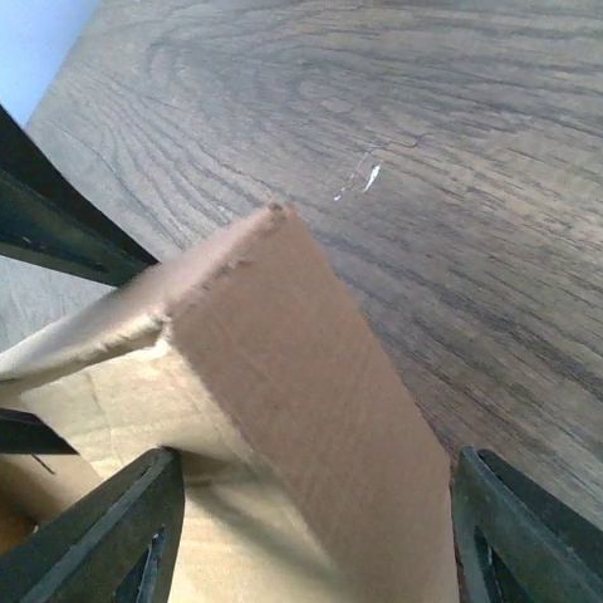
To line the gripper up with the box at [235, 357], it needs to move 14 mm left.
